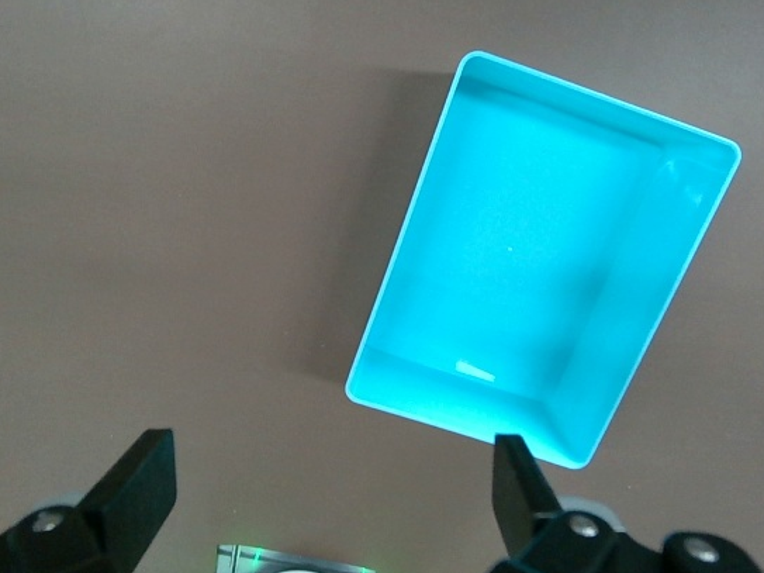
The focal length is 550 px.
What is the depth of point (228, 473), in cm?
64.2
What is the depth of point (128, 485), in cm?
12.2
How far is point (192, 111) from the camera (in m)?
0.536
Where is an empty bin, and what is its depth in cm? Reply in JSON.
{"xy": [625, 358], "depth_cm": 49.2}
